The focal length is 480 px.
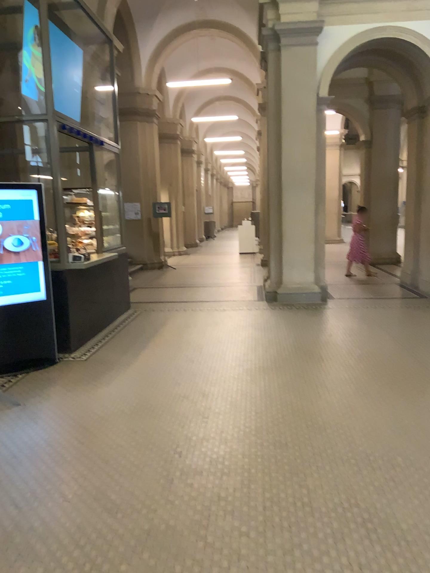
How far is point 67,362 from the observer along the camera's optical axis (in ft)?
16.1

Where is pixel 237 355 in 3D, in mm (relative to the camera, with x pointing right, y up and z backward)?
(221, -731, -4910)

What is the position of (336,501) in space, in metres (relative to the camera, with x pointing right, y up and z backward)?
(0.61, -1.11, -2.44)

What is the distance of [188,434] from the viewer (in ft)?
10.6

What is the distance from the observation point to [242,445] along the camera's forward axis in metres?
3.05

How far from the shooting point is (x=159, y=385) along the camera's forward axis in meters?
4.18

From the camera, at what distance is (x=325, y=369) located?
14.5 ft

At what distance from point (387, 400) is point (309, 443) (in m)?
0.97

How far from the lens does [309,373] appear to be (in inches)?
170

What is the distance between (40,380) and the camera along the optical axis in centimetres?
439

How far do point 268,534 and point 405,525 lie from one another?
0.65 metres

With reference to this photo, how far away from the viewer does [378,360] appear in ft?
15.1

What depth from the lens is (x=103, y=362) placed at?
4840 millimetres

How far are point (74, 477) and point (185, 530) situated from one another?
0.83 meters

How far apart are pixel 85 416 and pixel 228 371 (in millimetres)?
1428

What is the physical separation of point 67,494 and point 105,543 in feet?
1.61

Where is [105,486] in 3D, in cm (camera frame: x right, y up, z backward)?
(-61, -111, -264)
